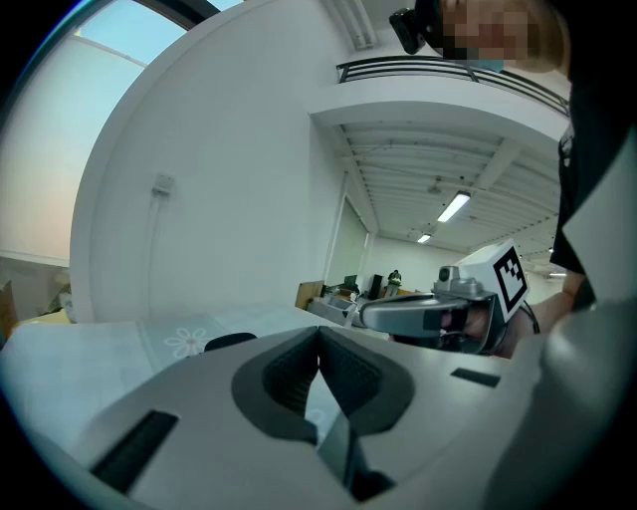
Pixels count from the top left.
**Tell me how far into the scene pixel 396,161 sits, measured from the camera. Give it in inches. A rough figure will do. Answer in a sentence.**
Pixel 396,161 has a depth from the camera of 68in.

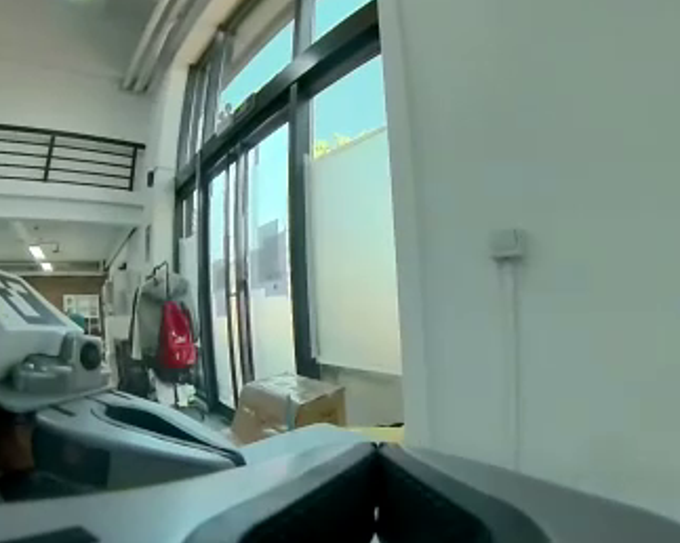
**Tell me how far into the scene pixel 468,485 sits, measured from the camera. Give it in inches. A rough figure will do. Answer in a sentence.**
Pixel 468,485 has a depth from the camera of 3in.

